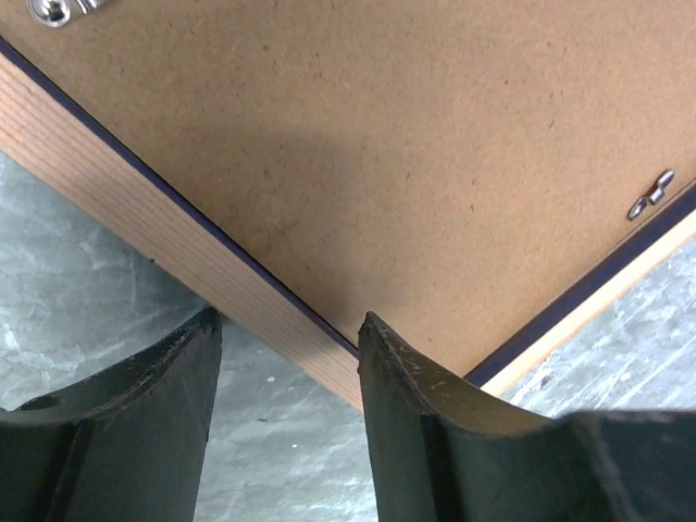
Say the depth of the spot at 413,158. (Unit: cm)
13.5 centimetres.
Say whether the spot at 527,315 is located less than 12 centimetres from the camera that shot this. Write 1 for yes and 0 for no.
0
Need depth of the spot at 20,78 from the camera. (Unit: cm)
8.0 centimetres.
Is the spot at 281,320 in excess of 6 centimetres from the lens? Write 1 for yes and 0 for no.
1
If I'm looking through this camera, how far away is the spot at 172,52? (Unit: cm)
9.5 centimetres.
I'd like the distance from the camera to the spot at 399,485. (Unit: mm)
78 millimetres.
